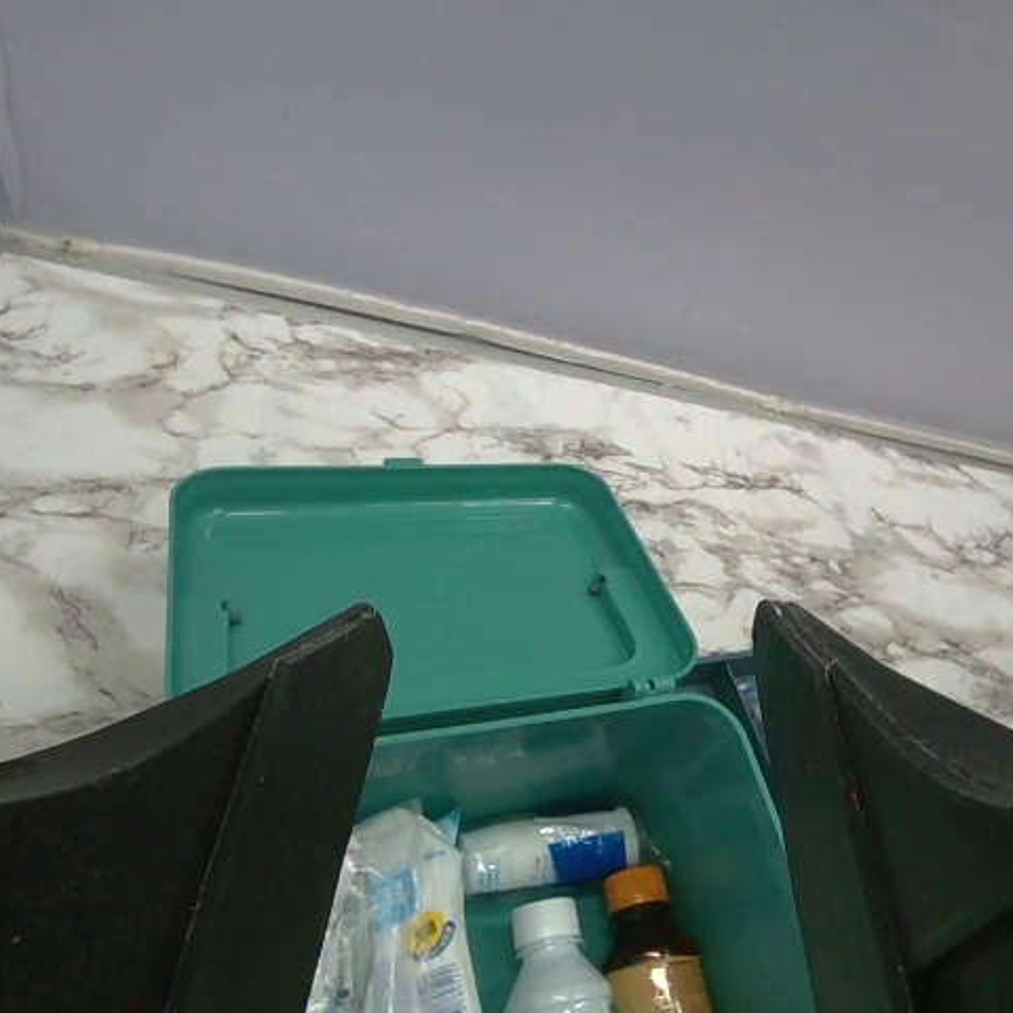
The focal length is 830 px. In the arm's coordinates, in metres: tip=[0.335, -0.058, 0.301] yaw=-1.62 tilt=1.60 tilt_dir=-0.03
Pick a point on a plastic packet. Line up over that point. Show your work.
Plastic packet: at (397, 950)
Going straight down, the gripper lands at: (403, 938)
Error right in the image ≈ -0.002 m
Error up in the image ≈ -0.004 m
Image right, in the arm's axes = (cos(yaw), sin(yaw)) = (cos(-1.62), sin(-1.62)) = (-0.049, -0.999)
Image up, in the arm's axes = (-sin(yaw), cos(yaw)) = (0.999, -0.049)
Move = error right × image right + error up × image up = -0.002 × (-0.049, -0.999) + (-0.004) × (0.999, -0.049) = (-0.004, 0.002) m
Target = tip + move = (0.335, -0.058) + (-0.004, 0.002) = (0.331, -0.056) m
Length of the move = √((-0.004)² + 0.002²) = 0.004 m
Lined up already (within 0.02 m)? 0.004 < 0.02, so yes
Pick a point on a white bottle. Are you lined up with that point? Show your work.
White bottle: at (556, 982)
Going straight down, the gripper lands at: (403, 938)
Error right in the image ≈ 0.068 m
Error up in the image ≈ -0.002 m
Image right, in the arm's axes = (cos(yaw), sin(yaw)) = (cos(-1.62), sin(-1.62)) = (-0.049, -0.999)
Image up, in the arm's axes = (-sin(yaw), cos(yaw)) = (0.999, -0.049)
Move = error right × image right + error up × image up = 0.068 × (-0.049, -0.999) + (-0.002) × (0.999, -0.049) = (-0.005, -0.068) m
Target = tip + move = (0.335, -0.058) + (-0.005, -0.068) = (0.330, -0.126) m
Length of the move = √((-0.005)² + (-0.068)²) = 0.068 m
Lined up (within 0.02 m)? 0.068 ≥ 0.02, so no
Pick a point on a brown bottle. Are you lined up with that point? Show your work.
Brown bottle: at (655, 976)
Going straight down, the gripper lands at: (403, 938)
Error right in the image ≈ 0.110 m
Error up in the image ≈ 0.002 m
Image right, in the arm's axes = (cos(yaw), sin(yaw)) = (cos(-1.62), sin(-1.62)) = (-0.049, -0.999)
Image up, in the arm's axes = (-sin(yaw), cos(yaw)) = (0.999, -0.049)
Move = error right × image right + error up × image up = 0.110 × (-0.049, -0.999) + 0.002 × (0.999, -0.049) = (-0.003, -0.110) m
Target = tip + move = (0.335, -0.058) + (-0.003, -0.110) = (0.332, -0.168) m
Length of the move = √((-0.003)² + (-0.110)²) = 0.110 m
Lined up (within 0.02 m)? 0.110 ≥ 0.02, so no
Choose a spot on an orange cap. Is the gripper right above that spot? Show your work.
Orange cap: at (640, 885)
Going straight down, the gripper lands at: (403, 938)
Error right in the image ≈ 0.107 m
Error up in the image ≈ 0.041 m
Image right, in the arm's axes = (cos(yaw), sin(yaw)) = (cos(-1.62), sin(-1.62)) = (-0.049, -0.999)
Image up, in the arm's axes = (-sin(yaw), cos(yaw)) = (0.999, -0.049)
Move = error right × image right + error up × image up = 0.107 × (-0.049, -0.999) + 0.041 × (0.999, -0.049) = (0.036, -0.109) m
Target = tip + move = (0.335, -0.058) + (0.036, -0.109) = (0.371, -0.167) m
Length of the move = √(0.036² + (-0.109)²) = 0.115 m
Lined up (within 0.02 m)? 0.115 ≥ 0.02, so no
